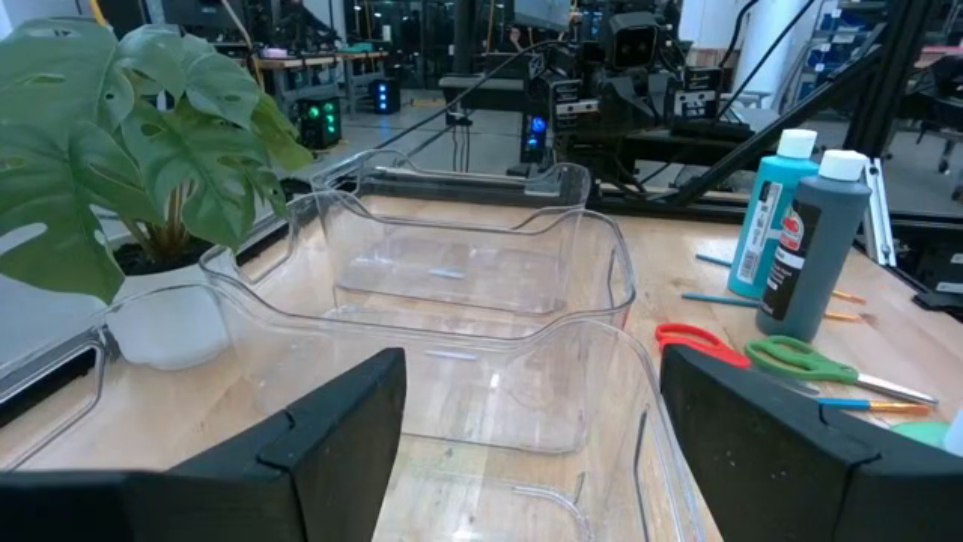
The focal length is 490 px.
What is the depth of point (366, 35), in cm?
482.6
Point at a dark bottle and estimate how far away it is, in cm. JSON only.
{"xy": [823, 216], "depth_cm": 37.3}
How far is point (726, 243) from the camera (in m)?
0.635
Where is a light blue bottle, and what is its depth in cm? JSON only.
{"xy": [784, 167], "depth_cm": 43.5}
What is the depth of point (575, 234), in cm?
41.8
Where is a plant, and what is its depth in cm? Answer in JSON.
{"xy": [172, 164], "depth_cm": 25.9}
